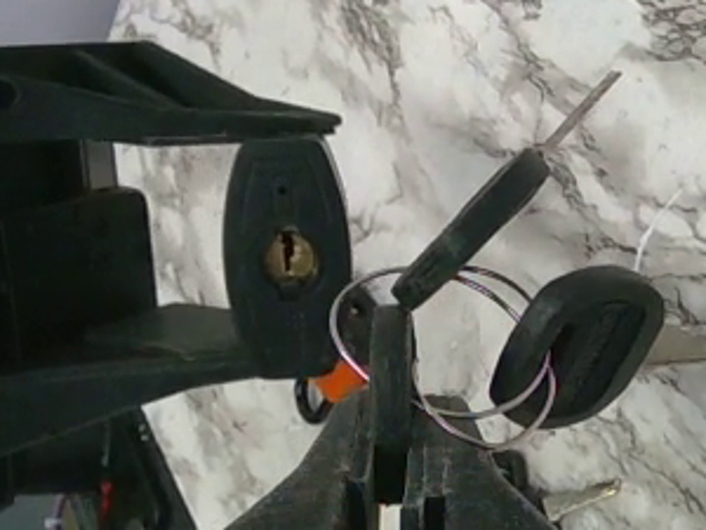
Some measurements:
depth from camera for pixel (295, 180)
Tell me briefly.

The photo places pixel (295, 180) at a depth of 21.8 centimetres.

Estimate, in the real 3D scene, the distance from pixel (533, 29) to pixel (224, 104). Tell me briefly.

The straight-line distance between pixel (533, 29) and pixel (224, 104) is 16.7 centimetres.

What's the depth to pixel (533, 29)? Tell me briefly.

The photo places pixel (533, 29) at a depth of 37.3 centimetres.

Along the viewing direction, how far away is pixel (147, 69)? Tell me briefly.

Along the camera's viewing axis, pixel (147, 69) is 27.1 centimetres out.

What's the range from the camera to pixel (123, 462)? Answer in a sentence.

From the viewpoint of this photo, pixel (123, 462) is 62.1 centimetres away.

